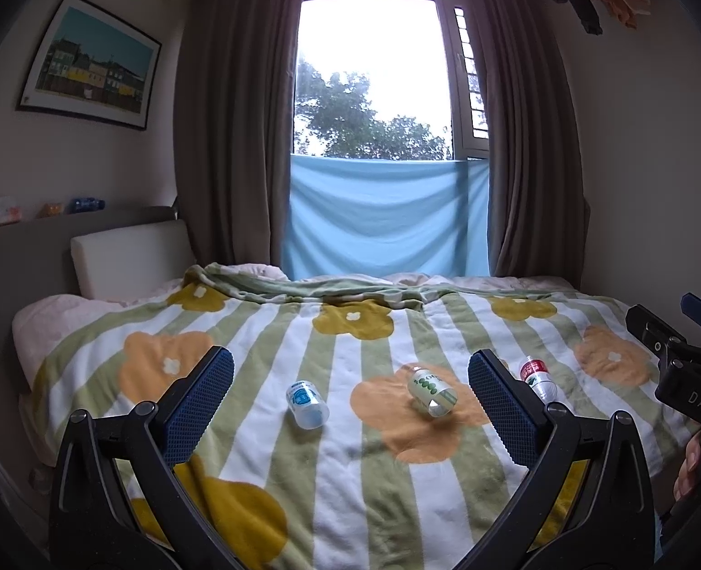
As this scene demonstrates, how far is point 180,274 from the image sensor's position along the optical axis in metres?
1.125

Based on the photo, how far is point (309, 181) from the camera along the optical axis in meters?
1.326

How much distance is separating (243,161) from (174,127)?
48.8 cm

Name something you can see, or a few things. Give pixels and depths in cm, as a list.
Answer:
- red-labelled cup (537, 380): 42.3 cm
- blue-labelled cup (307, 405): 42.9 cm
- green-labelled cup (432, 392): 45.2 cm
- flowered blanket (353, 491): 31.1 cm
- headboard cushion (130, 259): 81.6 cm

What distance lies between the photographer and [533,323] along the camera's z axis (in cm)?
69.9

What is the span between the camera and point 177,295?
840mm

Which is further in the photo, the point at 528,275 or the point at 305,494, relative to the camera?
the point at 528,275

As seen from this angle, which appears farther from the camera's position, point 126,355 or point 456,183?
point 456,183

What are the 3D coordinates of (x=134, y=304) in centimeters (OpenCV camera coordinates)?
(-68.0, 7.2, 69.3)

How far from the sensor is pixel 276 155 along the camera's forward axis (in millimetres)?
1143

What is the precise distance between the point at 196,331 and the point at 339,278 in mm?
565

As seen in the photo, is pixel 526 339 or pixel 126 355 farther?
pixel 526 339

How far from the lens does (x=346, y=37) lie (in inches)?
43.41

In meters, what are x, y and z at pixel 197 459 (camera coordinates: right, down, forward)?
(-0.235, 0.272, 0.322)

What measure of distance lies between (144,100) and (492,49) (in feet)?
5.672

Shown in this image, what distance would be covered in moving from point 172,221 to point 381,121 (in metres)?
1.148

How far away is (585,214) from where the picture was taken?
1.058m

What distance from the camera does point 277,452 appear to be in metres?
0.373
